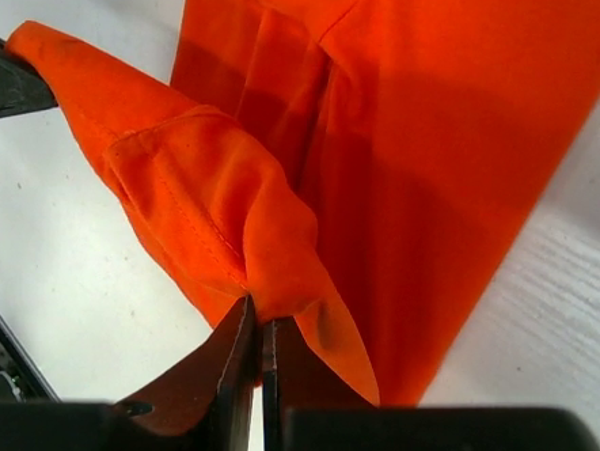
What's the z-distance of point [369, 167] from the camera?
Approximately 0.226 m

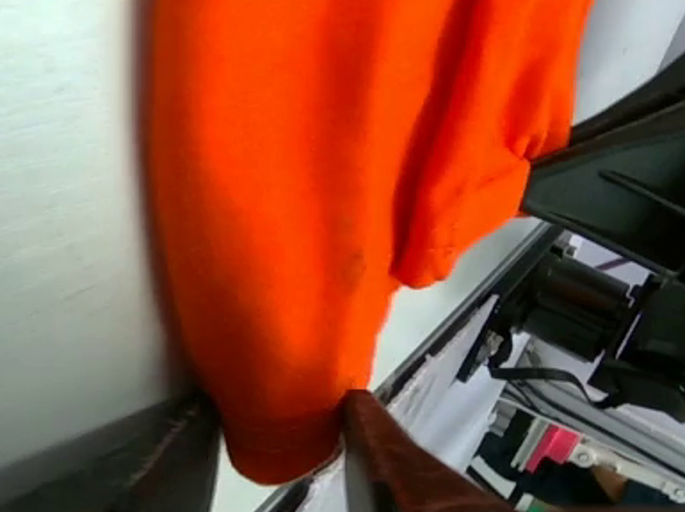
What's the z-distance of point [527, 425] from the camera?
Approximately 1.628 m

